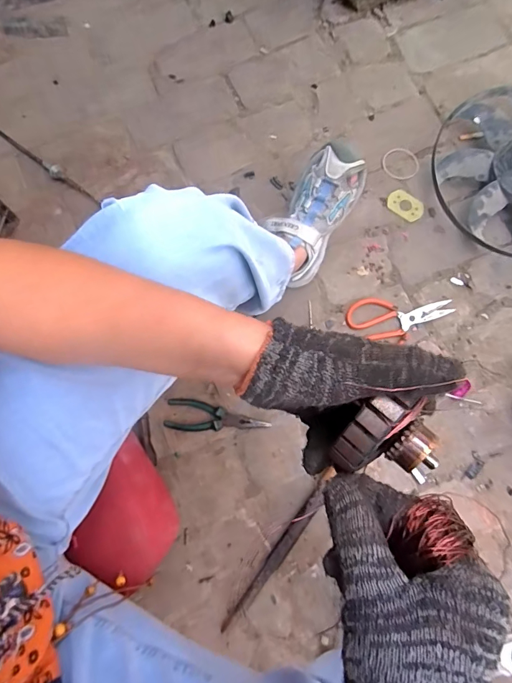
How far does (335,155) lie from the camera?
0.640 meters

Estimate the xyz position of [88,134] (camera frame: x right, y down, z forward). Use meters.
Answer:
(-0.355, -0.436, 0.873)

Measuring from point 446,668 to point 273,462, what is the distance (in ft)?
1.851

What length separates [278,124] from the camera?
0.867m

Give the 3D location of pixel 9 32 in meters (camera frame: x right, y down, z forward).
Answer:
(-0.553, -0.692, 0.930)

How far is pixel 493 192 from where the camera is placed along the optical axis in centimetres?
77.2

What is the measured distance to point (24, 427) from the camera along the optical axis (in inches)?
14.18

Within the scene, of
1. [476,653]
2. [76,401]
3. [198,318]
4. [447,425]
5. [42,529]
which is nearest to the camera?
[476,653]

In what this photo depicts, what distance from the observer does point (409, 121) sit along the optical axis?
0.855 meters

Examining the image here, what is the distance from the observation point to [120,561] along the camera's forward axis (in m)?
0.507

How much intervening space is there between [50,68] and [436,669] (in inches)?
46.43

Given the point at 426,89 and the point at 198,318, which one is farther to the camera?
the point at 426,89

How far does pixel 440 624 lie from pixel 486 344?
68.6 cm

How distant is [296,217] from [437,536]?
0.562 m

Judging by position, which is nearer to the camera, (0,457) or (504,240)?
(0,457)

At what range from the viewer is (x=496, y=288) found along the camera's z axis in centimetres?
78.8

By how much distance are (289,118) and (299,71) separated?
4.29 inches

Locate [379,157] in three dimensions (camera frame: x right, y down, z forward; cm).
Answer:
(25.1, -37.5, 84.2)

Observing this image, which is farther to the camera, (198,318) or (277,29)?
(277,29)

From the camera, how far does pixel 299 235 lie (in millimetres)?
667

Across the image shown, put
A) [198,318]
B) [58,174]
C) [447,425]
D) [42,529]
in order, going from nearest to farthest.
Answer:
[198,318] < [42,529] < [447,425] < [58,174]

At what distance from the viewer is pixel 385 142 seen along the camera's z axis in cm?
85.2

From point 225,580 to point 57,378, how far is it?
53.2cm
